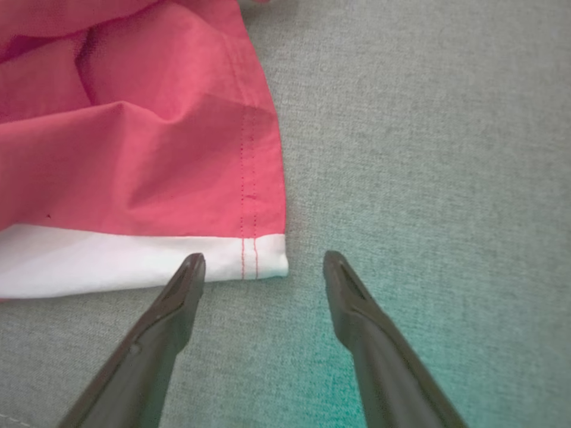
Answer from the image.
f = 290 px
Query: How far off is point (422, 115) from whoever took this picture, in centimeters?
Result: about 14.7cm
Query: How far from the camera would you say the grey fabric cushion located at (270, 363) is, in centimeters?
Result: about 11.0cm
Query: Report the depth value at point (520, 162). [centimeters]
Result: about 13.7cm
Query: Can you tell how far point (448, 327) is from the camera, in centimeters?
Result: about 11.3cm
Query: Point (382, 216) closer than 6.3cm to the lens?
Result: no
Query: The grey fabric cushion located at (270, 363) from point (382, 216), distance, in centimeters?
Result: about 7.6cm
